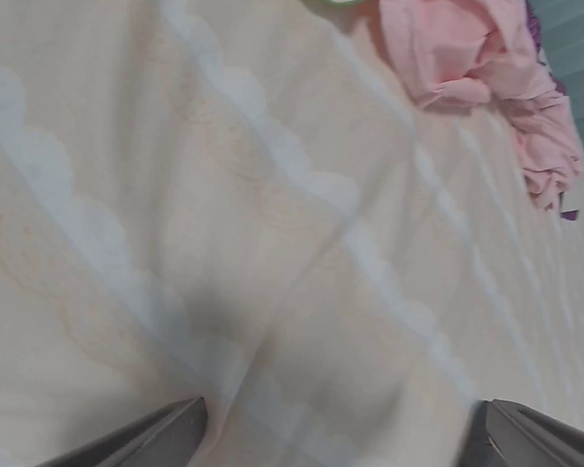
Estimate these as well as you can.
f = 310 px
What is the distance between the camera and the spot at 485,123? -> I'd estimate 24.1 cm.
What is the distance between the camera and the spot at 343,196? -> I'd estimate 13.5 cm.
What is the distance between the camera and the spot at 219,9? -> I'd estimate 11.8 cm.
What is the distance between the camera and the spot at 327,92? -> I'd estimate 14.1 cm.
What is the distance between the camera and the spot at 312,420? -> I'd estimate 10.5 cm.
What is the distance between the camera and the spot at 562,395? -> I'd estimate 27.7 cm.
